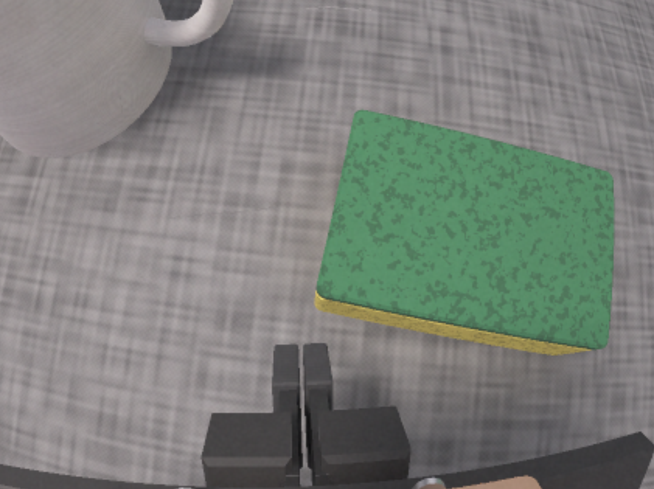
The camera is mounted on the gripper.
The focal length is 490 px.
Comparing the spot at (477,455) and the spot at (295,24), the smaller distance from the camera belongs to the spot at (477,455).
As for the spot at (356,86) and the spot at (611,194), the farther away is the spot at (356,86).
From the viewpoint of this photo, the spot at (17,197) is 17.0 cm away.
The estimated depth of the sponge at (469,239) from the camera is 13.8 cm.
Out of the spot at (482,28) and the spot at (277,292), the one further from the camera is the spot at (482,28).
